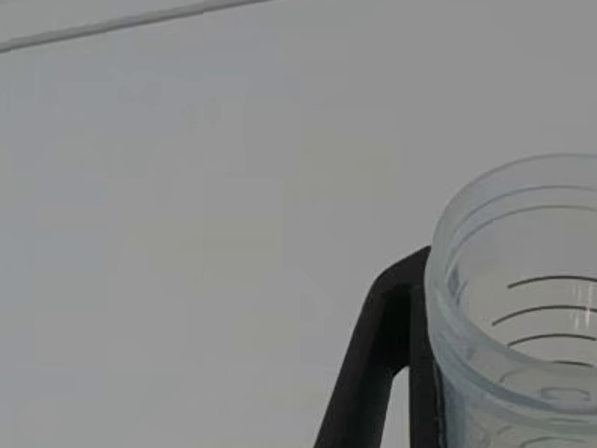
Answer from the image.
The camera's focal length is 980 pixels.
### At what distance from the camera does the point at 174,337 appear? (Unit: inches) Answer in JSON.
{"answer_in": 14.8}

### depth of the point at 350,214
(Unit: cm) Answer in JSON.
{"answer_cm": 38.1}

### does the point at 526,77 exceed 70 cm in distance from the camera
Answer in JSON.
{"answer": false}

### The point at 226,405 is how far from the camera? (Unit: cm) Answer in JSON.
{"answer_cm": 36.6}

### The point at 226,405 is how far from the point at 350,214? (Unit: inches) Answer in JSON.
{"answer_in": 3.4}

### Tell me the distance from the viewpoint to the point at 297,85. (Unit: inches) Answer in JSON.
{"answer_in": 15.8}

